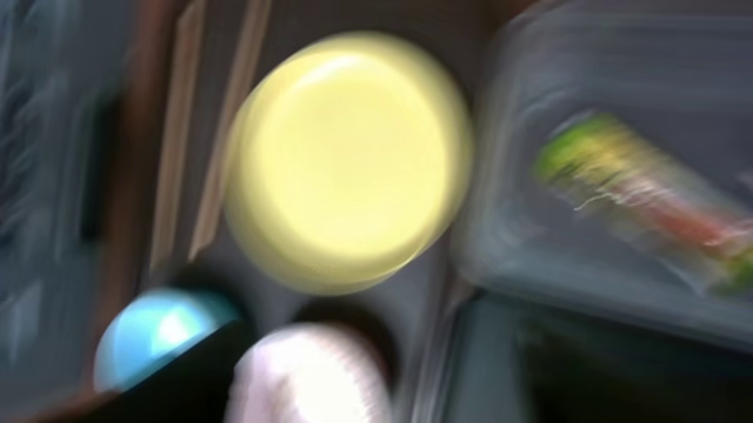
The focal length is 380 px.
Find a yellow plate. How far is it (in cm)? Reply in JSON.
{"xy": [351, 134], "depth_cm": 30.5}
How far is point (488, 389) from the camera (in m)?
0.274
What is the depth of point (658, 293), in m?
0.245
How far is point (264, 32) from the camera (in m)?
0.327
